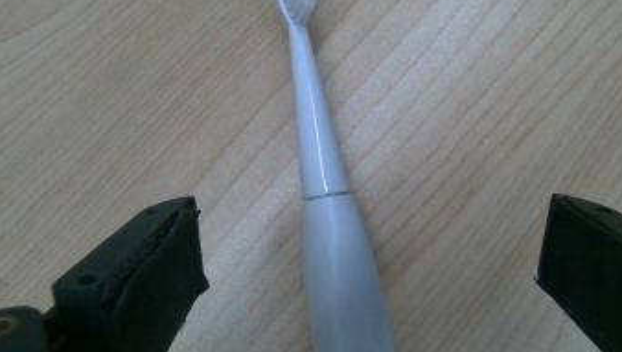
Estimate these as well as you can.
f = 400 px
Question: What's the distance to the white electric toothbrush at (334, 247) from the camera position? Roughly is fine.
Answer: 5 inches

Question: Determine the distance from the white electric toothbrush at (334, 247) to pixel (486, 124). Roughly is fine.
Answer: 3 inches

Question: Between pixel (448, 305) and pixel (464, 83), how far is it? Roughly is fine.
Answer: 3 inches

Question: Camera-to-pixel (137, 168) range? Roughly is fine.
Answer: 6 inches

Question: Is it more than 10 inches from the camera to pixel (464, 83)? True or false?
Answer: false

Question: What's the length of the vector from pixel (137, 168) to pixel (506, 13)? Roughly is fine.
Answer: 6 inches

Question: Please report the distance between the lens and pixel (448, 305). Roughly is fine.
Answer: 5 inches

Question: What is the distance between the camera and pixel (506, 13)? Roughly is fine.
Answer: 5 inches

